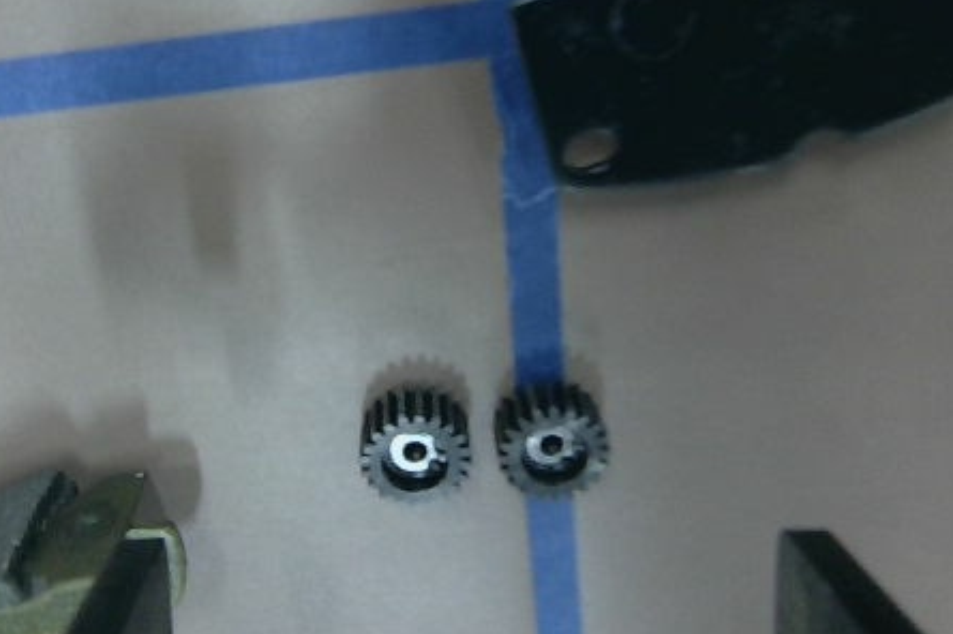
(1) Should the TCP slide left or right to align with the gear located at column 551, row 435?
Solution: right
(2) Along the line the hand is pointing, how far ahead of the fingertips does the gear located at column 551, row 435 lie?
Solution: 3.5 cm
